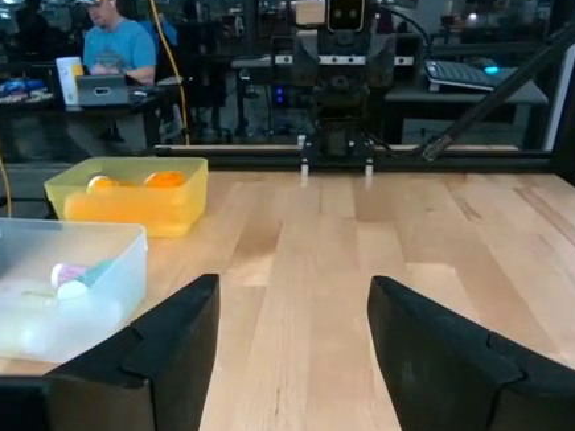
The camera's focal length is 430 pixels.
Compute the depth of the spot at pixel (54, 93) in camera coordinates. In metres, please. Digits only.

2.029

Depth check: which is nearer the camera, the spot at pixel (417, 403) or the spot at pixel (341, 65)?

spot at pixel (417, 403)

So how far away from us is the spot at pixel (99, 124) in this picture (metres)? Digits only.

2.268

